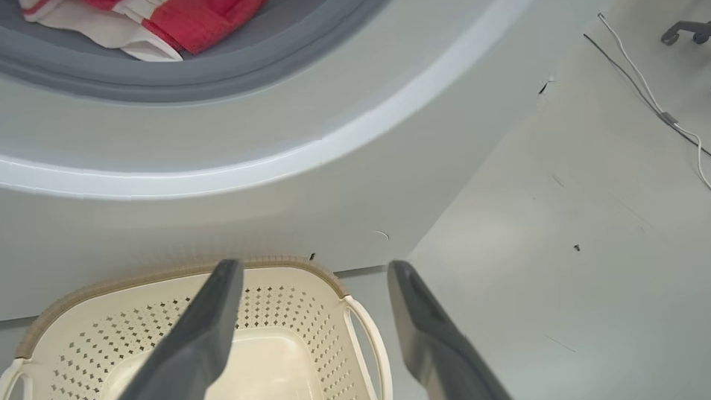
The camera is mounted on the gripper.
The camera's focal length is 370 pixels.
<question>I'm trying to figure out if pixel <7, 319> or pixel <554, 369> is closer to the camera. Which?
(1) pixel <554, 369>
(2) pixel <7, 319></question>
<answer>(2)</answer>
<question>Let me know the depth of pixel <684, 333>.
(1) 60.6 centimeters
(2) 128.8 centimeters</question>
<answer>(1)</answer>
<question>How far is pixel <554, 369> away from pixel <248, 378>?
(1) 39.5 centimeters
(2) 26.7 centimeters</question>
<answer>(1)</answer>
